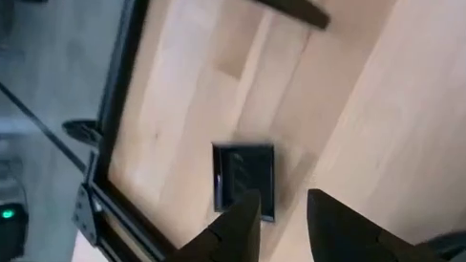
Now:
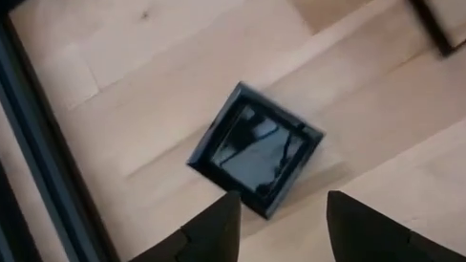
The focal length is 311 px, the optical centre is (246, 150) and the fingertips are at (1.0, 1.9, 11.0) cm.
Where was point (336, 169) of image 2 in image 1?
[304, 159]
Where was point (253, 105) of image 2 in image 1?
[233, 150]
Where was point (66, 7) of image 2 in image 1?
[124, 156]
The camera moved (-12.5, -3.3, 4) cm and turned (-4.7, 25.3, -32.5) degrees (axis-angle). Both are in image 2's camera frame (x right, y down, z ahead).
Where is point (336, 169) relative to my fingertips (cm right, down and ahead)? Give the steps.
Same point in image 1: (304, 159)
Lens distortion: small
With the camera's turn undone = (304, 159) rotated by (4.7, -25.3, 32.5) degrees = (165, 126)
Shift in x = 165 - 336 = -171 px
Pixels from centre = 165 - 246 = -81 px
Depth = (focal length * move right - pixels from centre * move ahead) / shift = (311 * (-12.5) - (-81) * 4) / (-171) = (-3887.5 - (-324)) / (-171) = -3563.5 / (-171) = 20.8 cm
Right of the camera = (x - centre x) * depth / focal length = (336 - 246) * 20.8 / 311 = 6.0 cm
Down from the camera = (y - centre y) * depth / focal length = (169 - 150) * 20.8 / 311 = 1.3 cm
From the fingertips = (right, down, depth) - fingertips = (6.0, 1.3, 20.8) - (1.0, 1.9, 11.0) = (5.0, -0.6, 9.8) cm
If I closed now, would that point be between the fingertips? no
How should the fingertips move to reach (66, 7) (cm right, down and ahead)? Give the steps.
Same point in image 1: (124, 156)
Lens distortion: small
With the camera's turn undone = (124, 156) rotated by (4.7, -25.3, 32.5) degrees = (-45, -9)
Shift in x = -45 - 66 = -111 px
Pixels from centre = -45 - 246 = -291 px
Depth = (focal length * move right - pixels from centre * move ahead) / shift = (311 * (-12.5) - (-291) * 4) / (-111) = (-3887.5 - (-1164)) / (-111) = -2723.5 / (-111) = 24.5 cm
Right of the camera ≈ -14.4 cm
Down from the camera ≈ -11.5 cm
From the fingertips = (right, down, depth) - fingertips = (-14.4, -11.5, 24.5) - (1.0, 1.9, 11.0) = (-15.4, -13.4, 13.5) cm
If I closed now, would that point be between the fingertips? no
